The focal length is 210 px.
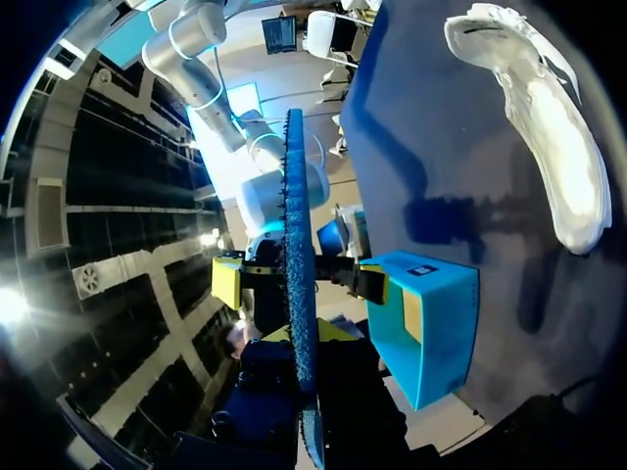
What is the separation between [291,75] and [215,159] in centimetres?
134.4

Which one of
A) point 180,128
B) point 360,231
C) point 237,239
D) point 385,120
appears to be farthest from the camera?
point 180,128

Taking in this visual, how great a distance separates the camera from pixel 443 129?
11.44 inches

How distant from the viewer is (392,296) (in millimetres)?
651

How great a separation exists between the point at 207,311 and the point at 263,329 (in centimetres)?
539.1

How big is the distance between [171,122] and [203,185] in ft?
6.907

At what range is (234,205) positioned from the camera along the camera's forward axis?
7.283 feet

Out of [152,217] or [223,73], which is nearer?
[223,73]

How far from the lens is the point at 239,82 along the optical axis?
181.1 cm

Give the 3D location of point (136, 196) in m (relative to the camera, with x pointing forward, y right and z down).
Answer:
(2.973, -3.490, -0.870)

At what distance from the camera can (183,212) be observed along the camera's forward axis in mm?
4391

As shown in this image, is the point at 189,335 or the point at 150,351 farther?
the point at 189,335

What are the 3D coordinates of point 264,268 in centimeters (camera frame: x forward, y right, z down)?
(19.8, -4.6, 2.8)

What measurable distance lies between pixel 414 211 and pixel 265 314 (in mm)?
450

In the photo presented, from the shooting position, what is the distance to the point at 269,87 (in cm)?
185.9

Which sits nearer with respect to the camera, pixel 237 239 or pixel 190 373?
pixel 237 239

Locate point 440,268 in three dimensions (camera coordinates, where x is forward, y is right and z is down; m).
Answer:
(0.357, 0.259, 0.058)

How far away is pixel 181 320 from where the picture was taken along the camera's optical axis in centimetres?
366.4

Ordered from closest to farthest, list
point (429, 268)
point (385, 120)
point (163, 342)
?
point (429, 268)
point (385, 120)
point (163, 342)

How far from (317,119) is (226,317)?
5.453 meters

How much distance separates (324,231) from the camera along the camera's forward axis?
81.72 inches

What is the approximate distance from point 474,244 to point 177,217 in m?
5.255

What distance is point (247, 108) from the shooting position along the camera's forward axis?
1471mm
